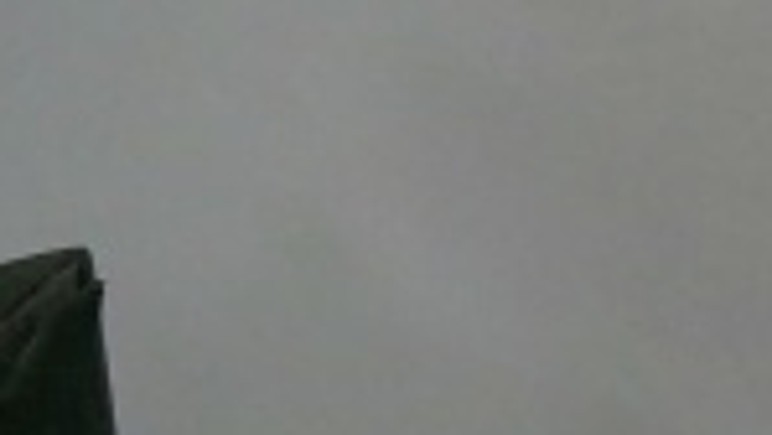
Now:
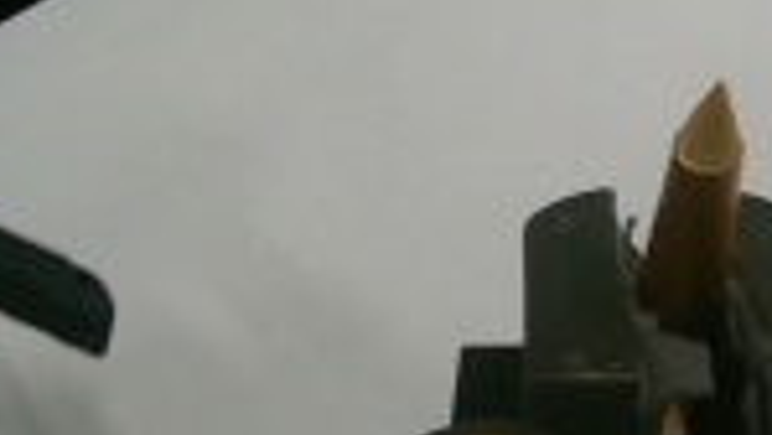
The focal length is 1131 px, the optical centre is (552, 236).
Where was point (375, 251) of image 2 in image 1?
out of view
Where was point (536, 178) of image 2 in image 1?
out of view
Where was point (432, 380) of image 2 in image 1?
out of view
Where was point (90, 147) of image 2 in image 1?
out of view
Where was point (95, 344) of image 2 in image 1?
out of view
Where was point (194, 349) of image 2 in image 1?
out of view
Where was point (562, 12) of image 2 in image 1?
out of view
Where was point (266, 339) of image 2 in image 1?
out of view
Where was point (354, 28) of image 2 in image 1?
out of view
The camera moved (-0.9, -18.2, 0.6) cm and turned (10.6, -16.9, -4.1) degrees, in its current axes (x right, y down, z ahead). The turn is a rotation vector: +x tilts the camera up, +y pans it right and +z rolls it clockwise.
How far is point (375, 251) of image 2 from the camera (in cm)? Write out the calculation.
Match in image 1: out of view, so can't triangulate
Estimated depth ≈ 37.1 cm
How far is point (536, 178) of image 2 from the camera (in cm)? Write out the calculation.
Match in image 1: out of view, so can't triangulate
Estimated depth ≈ 37.6 cm
